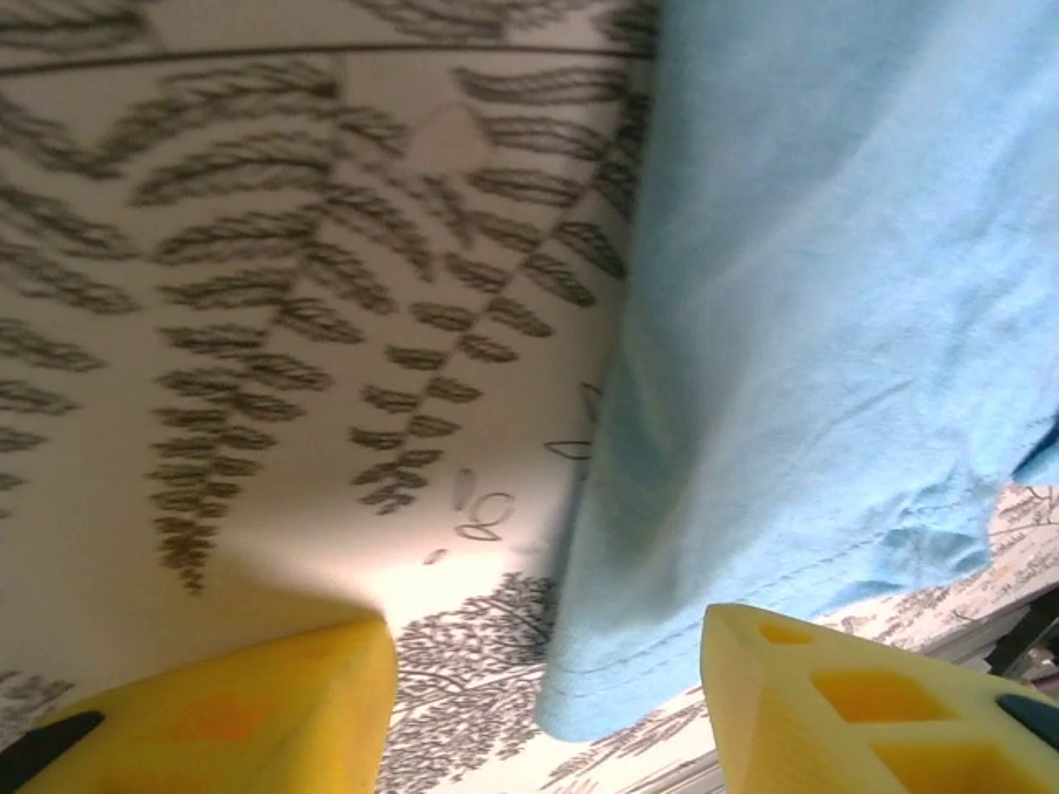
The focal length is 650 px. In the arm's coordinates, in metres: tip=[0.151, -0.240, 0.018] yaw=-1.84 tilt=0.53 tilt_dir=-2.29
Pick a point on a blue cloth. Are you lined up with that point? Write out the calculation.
Blue cloth: pixel (833, 387)
Going straight down, the gripper lands at: (523, 593)
Gap right in the image: about 0.049 m
Gap up in the image: about 0.026 m
Image right, in the arm's axes = (cos(yaw), sin(yaw)) = (cos(-1.84), sin(-1.84)) = (-0.266, -0.964)
Image up, in the arm's axes = (-sin(yaw), cos(yaw)) = (0.964, -0.266)
Move = gap right * image right + gap up * image up = 0.049 * (-0.266, -0.964) + 0.026 * (0.964, -0.266) = (0.012, -0.054) m
Target = tip + move = (0.151, -0.240) + (0.012, -0.054) = (0.163, -0.294) m
Distance to move = sqrt(0.012^2 + (-0.054)^2) = 0.055 m
Lined up (within 0.02 m)? 0.055 >= 0.02, so no
